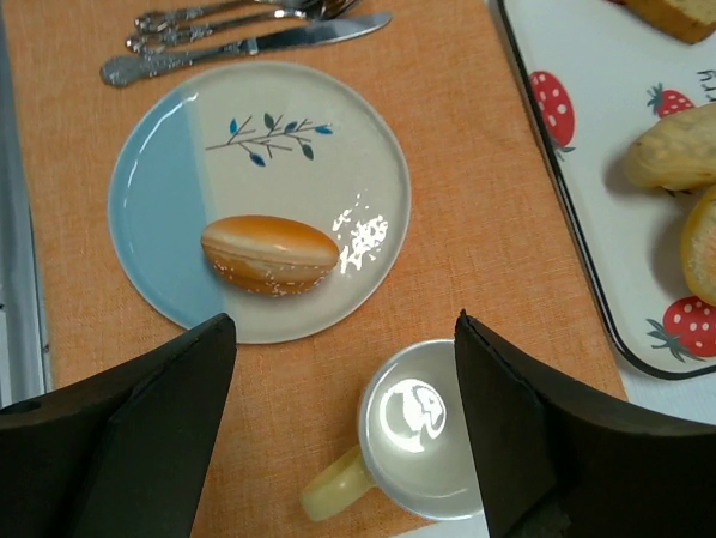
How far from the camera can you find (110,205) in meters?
0.32

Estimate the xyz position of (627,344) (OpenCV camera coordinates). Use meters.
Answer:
(0.192, 0.054, 0.327)

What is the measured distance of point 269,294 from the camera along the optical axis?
296 millimetres

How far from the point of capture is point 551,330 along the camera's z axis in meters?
0.32

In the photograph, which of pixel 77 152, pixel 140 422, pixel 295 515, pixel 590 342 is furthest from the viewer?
pixel 77 152

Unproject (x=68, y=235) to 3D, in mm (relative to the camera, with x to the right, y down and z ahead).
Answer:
(-199, -23, 323)

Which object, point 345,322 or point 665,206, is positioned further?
point 665,206

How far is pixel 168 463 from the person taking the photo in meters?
0.10

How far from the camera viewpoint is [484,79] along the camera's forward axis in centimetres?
35.9

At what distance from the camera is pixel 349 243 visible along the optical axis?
32.7 centimetres

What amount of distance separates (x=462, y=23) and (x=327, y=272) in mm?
235

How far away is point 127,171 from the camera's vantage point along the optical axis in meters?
0.33

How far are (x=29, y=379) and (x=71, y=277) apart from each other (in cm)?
7.1

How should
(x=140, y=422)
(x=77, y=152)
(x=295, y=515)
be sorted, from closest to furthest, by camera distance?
(x=140, y=422)
(x=295, y=515)
(x=77, y=152)

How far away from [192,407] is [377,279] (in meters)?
0.22

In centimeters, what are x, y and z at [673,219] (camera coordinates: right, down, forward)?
(24.1, -3.7, 35.1)

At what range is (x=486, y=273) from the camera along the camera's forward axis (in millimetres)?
330

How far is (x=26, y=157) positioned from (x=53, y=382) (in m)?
0.16

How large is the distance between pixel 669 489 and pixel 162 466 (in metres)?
0.09

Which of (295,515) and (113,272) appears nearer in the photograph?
(295,515)

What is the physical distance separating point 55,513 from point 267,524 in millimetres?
254

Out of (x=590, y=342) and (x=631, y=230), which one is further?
(x=631, y=230)

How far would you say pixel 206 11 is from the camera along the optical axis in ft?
1.21
